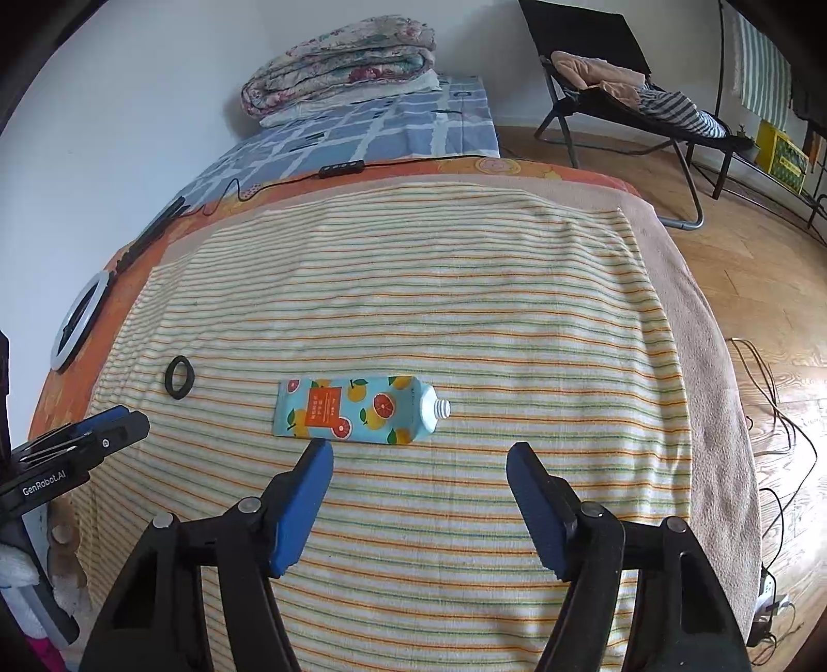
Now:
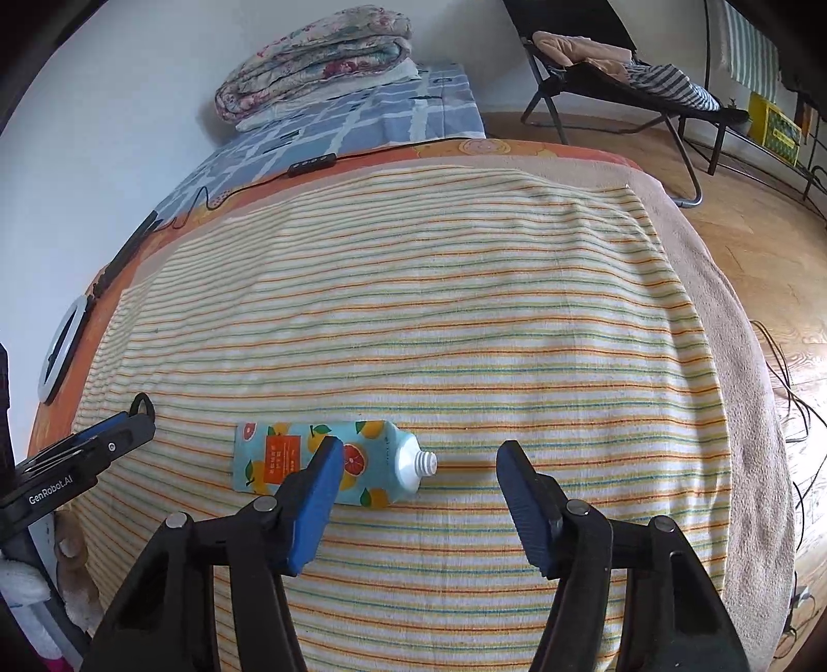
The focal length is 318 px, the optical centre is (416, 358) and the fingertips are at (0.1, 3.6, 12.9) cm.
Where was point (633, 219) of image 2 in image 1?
[620, 238]
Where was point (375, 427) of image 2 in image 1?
[404, 381]
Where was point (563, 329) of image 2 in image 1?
[551, 320]
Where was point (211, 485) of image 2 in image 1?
[250, 433]
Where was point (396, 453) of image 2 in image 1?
[420, 399]
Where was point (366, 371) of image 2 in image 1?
[395, 342]
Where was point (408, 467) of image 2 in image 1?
[428, 410]
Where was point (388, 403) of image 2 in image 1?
[413, 366]
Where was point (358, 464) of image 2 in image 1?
[388, 410]
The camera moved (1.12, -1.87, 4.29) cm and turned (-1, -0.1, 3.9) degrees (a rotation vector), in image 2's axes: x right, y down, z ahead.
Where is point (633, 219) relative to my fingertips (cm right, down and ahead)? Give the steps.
In image 1: (620, 238)
Lens distortion: too large to triangulate
Depth by eye ≈ 18.3 cm
Right of the camera ≈ 16.5 cm
Down from the camera ≈ -10.5 cm
Offset = (right, down, depth) − fingertips = (16.5, -10.5, 18.3) − (0.1, 3.6, 12.9) = (16.4, -14.1, 5.4) cm
Between the fingers? no
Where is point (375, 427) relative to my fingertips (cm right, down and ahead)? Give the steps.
In image 1: (404, 381)
Lens distortion: small
Without the rotation = (404, 381) rotated by (1, 0.1, -3.9) degrees = (406, 376)
Shift in y = 376 − 427 = -51 px
Pixels from centre = 376 − 358 = 18 px
Depth = (focal length × move down − pixels from centre × move ahead) / shift = (318 × (-1.87) − 18 × 4.29) / (-51) = (-594.66 − 77.22) / (-51) = -671.88 / (-51) = 13.2 cm
Right of the camera = (x − centre x) × depth / focal length = (375 − 416) × 13.2 / 318 = -1.7 cm
Down from the camera = (y − centre y) × depth / focal length = (427 − 358) × 13.2 / 318 = 2.9 cm
Offset = (right, down, depth) − fingertips = (-1.7, 2.9, 13.2) − (0.1, 3.6, 12.9) = (-1.8, -0.7, 0.3) cm
Between the fingers? yes
